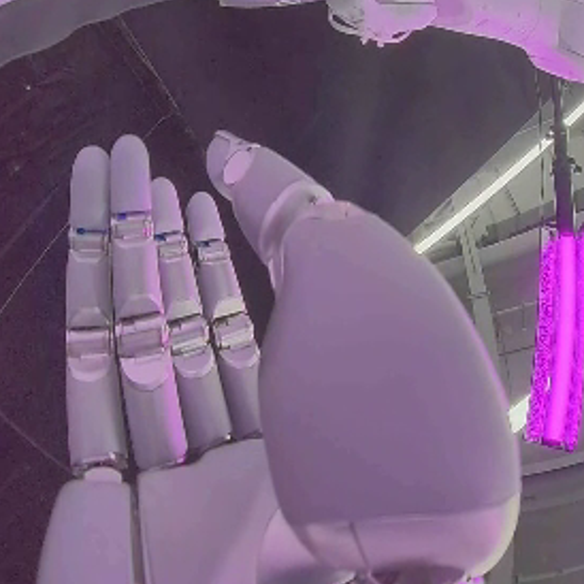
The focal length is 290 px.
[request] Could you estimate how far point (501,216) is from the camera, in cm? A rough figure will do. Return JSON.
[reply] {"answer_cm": 255}
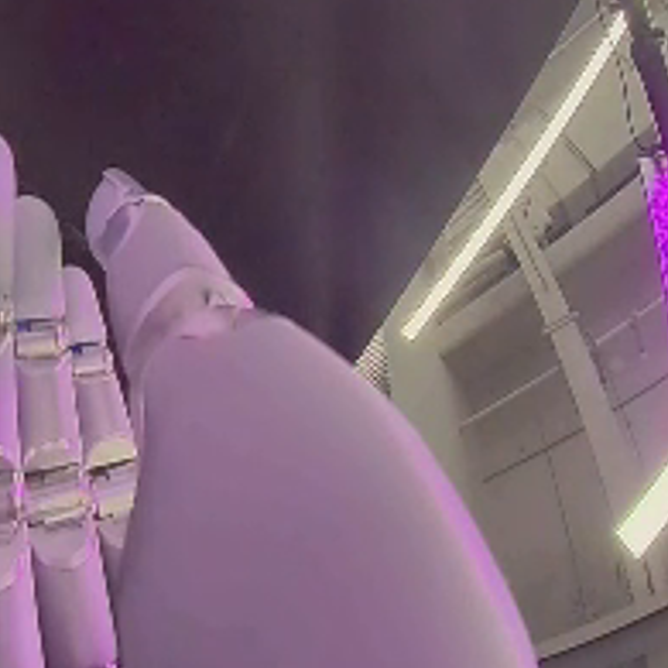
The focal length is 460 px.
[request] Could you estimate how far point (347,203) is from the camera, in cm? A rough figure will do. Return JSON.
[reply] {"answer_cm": 112}
